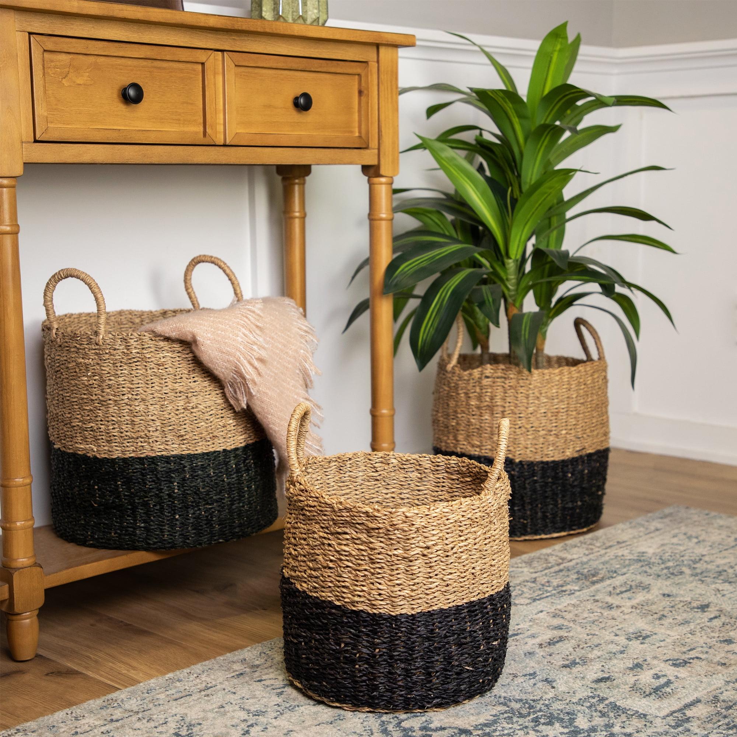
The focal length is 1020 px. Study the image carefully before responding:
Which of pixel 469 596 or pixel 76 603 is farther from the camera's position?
pixel 76 603

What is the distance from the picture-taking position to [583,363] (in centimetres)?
206

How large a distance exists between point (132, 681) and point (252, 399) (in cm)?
46

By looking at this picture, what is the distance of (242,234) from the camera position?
209 centimetres

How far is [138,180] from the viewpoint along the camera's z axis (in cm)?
192

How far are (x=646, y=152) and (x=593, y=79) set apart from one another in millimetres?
241

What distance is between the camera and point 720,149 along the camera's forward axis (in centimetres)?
254

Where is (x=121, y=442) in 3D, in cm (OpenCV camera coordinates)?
(-38, 11, 155)

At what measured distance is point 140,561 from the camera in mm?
1594

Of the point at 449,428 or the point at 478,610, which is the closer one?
the point at 478,610

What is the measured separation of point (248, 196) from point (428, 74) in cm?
53

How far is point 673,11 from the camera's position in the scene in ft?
8.71

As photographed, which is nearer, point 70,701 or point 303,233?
point 70,701

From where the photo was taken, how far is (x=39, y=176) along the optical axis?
5.84 feet

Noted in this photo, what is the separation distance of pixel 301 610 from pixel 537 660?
1.17ft

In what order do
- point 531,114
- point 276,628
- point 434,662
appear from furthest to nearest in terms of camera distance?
1. point 531,114
2. point 276,628
3. point 434,662

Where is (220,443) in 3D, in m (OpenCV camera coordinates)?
(-0.23, 0.12, 1.61)

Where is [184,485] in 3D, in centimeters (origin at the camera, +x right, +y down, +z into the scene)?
(-29, 18, 158)

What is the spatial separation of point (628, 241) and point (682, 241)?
63 cm

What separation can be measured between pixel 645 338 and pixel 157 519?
1608 millimetres

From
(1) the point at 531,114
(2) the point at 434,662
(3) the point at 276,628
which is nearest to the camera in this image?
(2) the point at 434,662

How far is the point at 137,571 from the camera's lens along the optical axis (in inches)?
72.3

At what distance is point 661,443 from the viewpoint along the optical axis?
8.93ft
